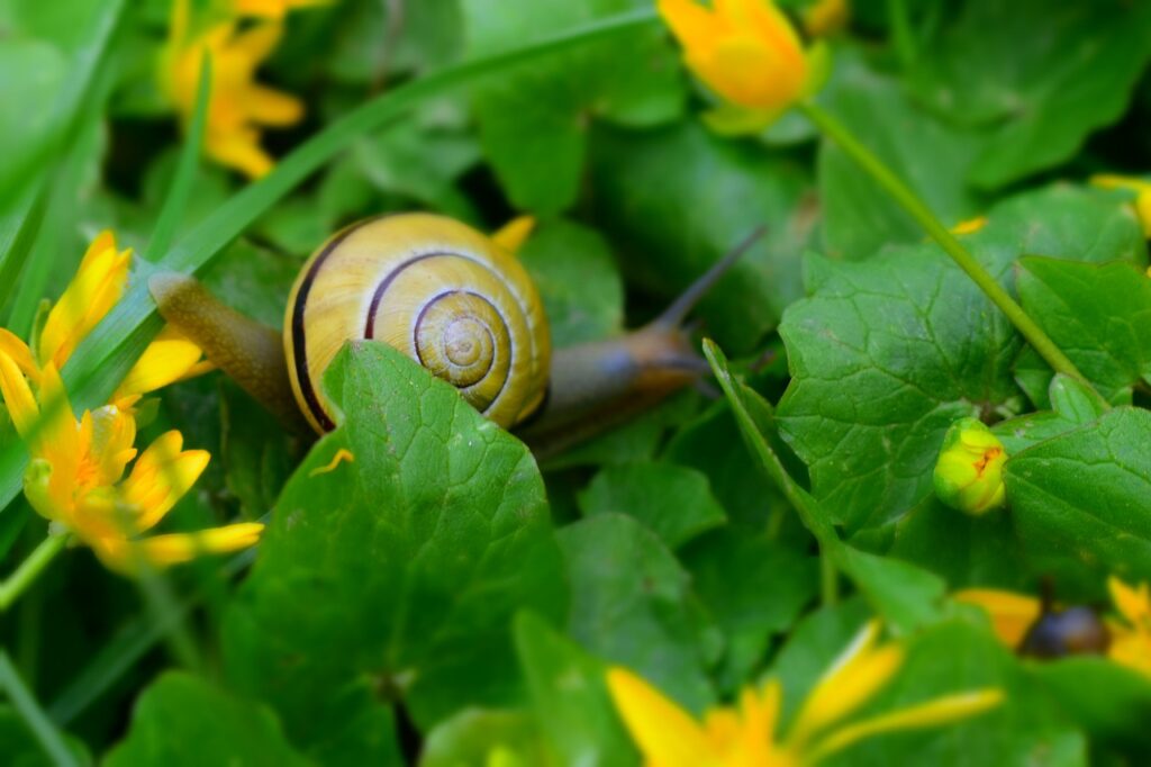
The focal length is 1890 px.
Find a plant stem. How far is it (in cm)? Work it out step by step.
Position in the image: (944, 240)
Edges: (808, 101), (1107, 405)
Size in the image = √((1107 - 808)² + (405 - 101)²) = 426 px
Actual size ≈ 3.4 cm
Depth = focal length × actual size / size in the image = 1890 × 3.4 / 426 = 15.1 cm
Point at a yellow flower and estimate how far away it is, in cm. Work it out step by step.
Position in the image: (763, 715)
Edges: (628, 729), (998, 691)
Size in the image = √((998 - 628)² + (729 - 691)²) = 372 px
Actual size ≈ 2.4 cm
Depth = focal length × actual size / size in the image = 1890 × 2.4 / 372 = 12.2 cm
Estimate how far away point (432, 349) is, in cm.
15.4
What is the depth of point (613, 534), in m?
0.142
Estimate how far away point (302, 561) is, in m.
0.134
